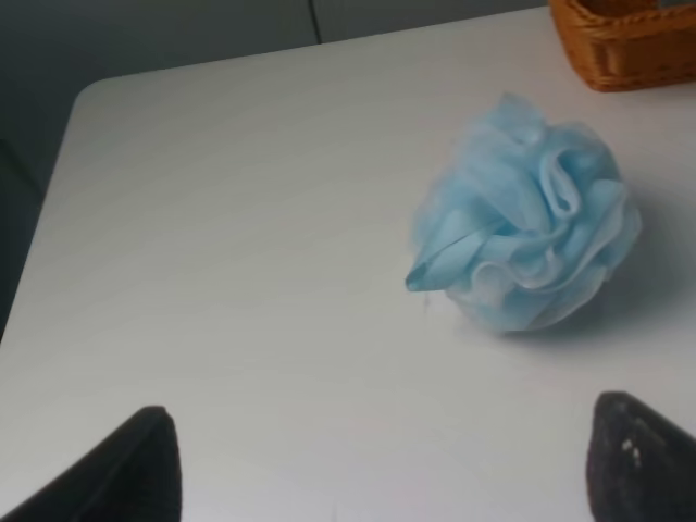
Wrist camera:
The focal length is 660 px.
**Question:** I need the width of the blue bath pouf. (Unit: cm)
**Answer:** 11.3 centimetres

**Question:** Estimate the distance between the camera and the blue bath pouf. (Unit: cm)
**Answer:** 36.4 centimetres

